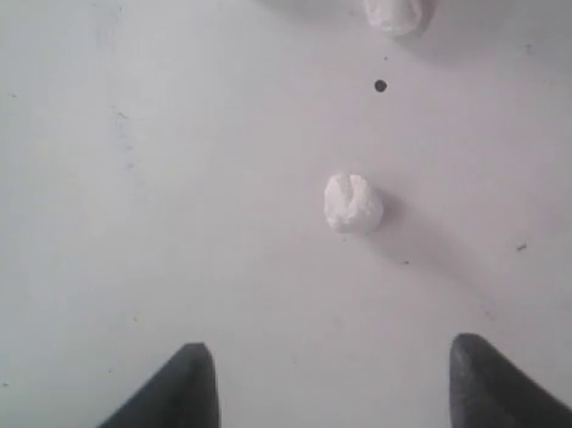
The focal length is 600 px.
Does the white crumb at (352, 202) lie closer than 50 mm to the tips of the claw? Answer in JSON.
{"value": false}
